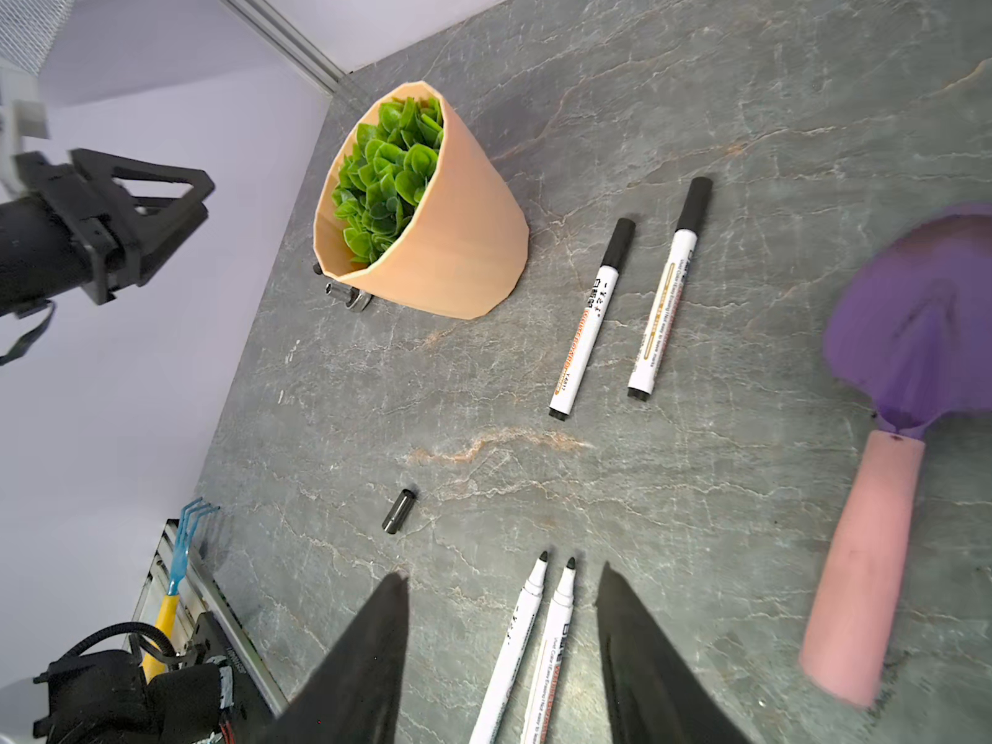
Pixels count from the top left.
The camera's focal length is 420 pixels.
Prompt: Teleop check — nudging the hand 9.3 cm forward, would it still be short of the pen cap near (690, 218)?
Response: Yes

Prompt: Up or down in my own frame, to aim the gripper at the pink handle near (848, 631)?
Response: Down.

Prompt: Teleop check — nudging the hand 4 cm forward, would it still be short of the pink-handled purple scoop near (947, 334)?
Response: Yes

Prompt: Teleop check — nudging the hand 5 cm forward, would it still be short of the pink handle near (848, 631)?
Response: No

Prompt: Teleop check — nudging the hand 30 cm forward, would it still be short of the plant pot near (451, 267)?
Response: No

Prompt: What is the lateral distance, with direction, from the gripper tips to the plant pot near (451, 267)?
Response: 0.030 m to the left.

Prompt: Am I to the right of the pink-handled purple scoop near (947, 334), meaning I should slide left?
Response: No

